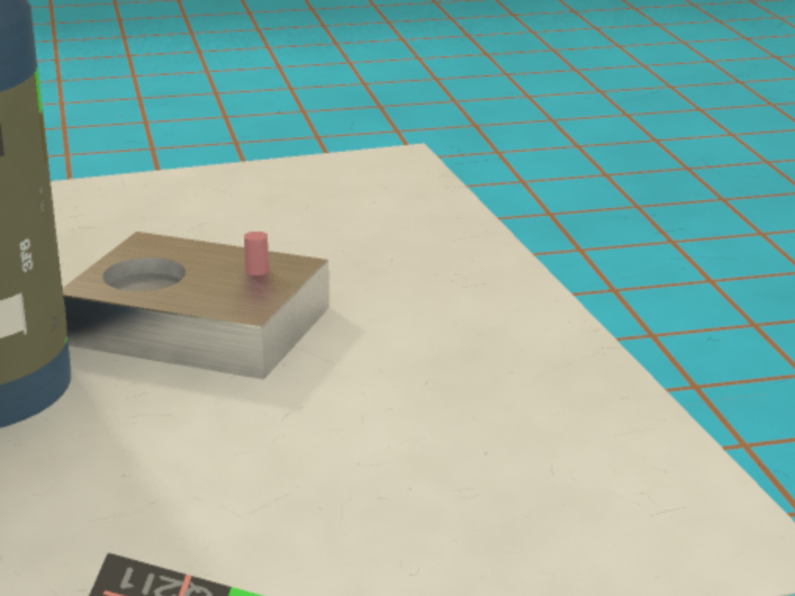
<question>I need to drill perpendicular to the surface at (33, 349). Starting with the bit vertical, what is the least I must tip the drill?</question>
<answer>90 degrees.</answer>
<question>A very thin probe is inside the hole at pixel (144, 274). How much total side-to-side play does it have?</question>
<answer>1.1 inches.</answer>
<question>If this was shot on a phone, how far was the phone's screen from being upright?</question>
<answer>25 degrees.</answer>
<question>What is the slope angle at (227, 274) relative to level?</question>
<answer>0 degrees.</answer>
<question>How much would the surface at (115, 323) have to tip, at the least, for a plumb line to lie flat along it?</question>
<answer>0 degrees.</answer>
